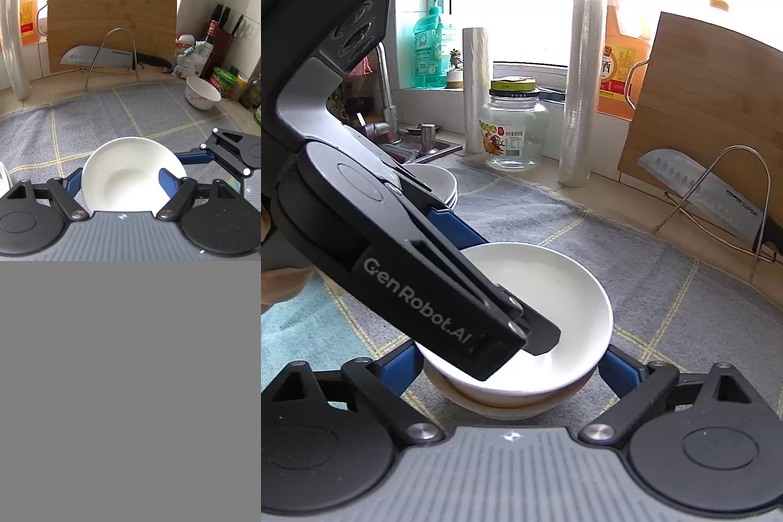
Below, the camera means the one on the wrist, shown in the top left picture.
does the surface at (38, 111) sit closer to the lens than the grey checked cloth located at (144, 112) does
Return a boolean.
true
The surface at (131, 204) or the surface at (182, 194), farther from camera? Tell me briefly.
the surface at (131, 204)
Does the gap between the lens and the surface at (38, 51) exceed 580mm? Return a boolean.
false
